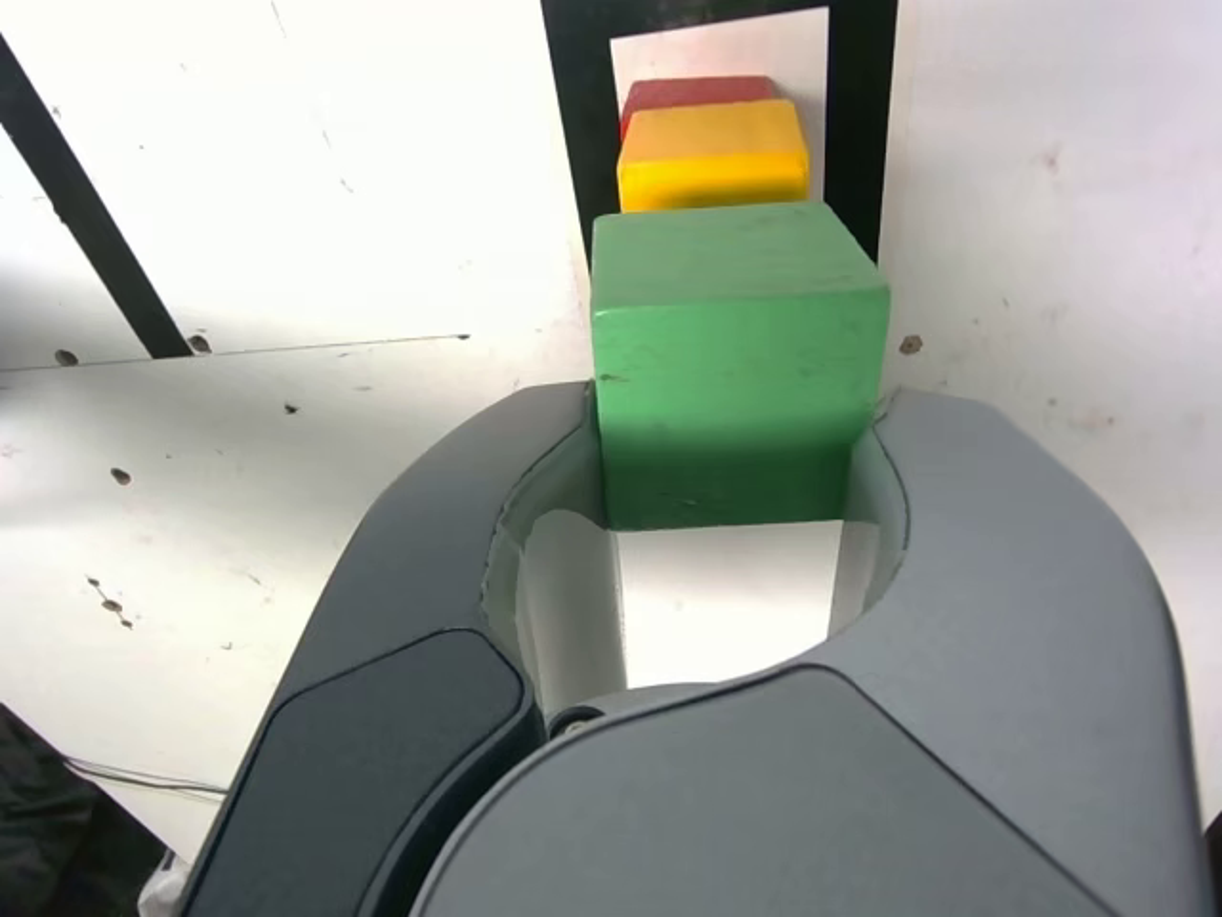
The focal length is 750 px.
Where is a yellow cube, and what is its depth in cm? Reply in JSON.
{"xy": [739, 151], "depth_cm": 15.6}
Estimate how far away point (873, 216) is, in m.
0.240
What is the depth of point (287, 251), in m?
0.269
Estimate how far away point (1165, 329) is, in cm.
25.3
